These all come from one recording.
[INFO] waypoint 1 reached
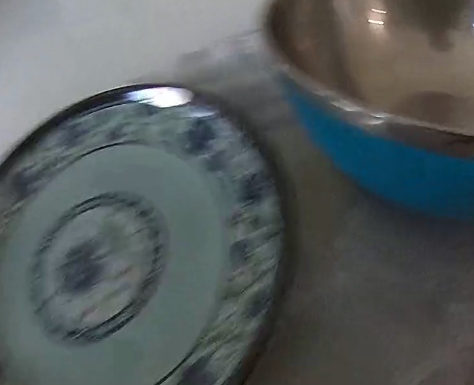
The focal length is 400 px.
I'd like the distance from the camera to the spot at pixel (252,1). approximately 235 millimetres
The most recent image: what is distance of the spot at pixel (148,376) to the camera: approximately 125 millimetres
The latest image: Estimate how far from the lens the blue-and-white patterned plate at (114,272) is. approximately 149 millimetres
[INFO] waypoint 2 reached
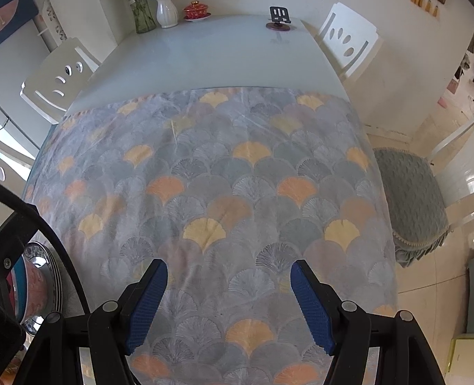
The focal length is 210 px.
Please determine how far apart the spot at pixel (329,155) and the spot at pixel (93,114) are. approximately 519 millimetres
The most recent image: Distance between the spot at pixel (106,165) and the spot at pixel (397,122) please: approximately 1724 millimetres
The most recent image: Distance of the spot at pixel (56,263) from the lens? approximately 235 millimetres
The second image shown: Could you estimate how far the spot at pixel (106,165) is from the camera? approximately 331 millimetres
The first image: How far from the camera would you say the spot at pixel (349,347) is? approximately 117 millimetres
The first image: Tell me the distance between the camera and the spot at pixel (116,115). approximately 188 millimetres
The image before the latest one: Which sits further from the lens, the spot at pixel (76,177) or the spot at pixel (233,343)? the spot at pixel (76,177)
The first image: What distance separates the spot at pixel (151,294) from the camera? approximately 141 millimetres
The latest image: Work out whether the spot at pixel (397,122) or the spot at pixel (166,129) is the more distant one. the spot at pixel (397,122)
